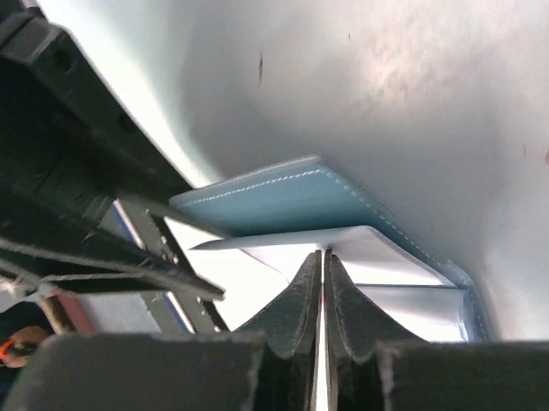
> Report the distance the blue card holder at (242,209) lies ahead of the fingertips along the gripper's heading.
about 1.3 centimeters
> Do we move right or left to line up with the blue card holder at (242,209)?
left
